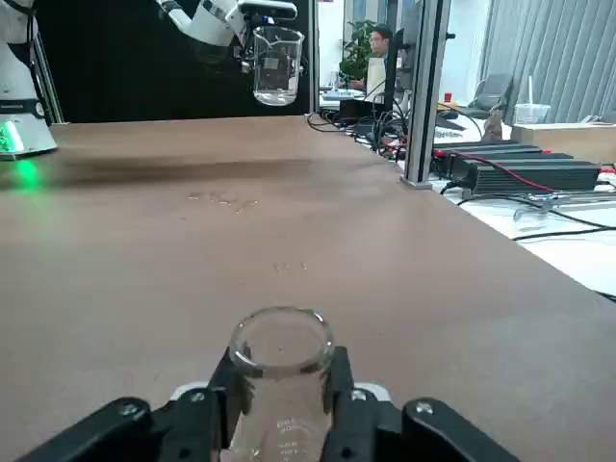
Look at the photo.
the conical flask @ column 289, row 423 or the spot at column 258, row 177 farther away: The spot at column 258, row 177
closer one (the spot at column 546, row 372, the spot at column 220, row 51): The spot at column 546, row 372
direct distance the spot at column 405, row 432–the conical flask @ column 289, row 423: 53 millimeters
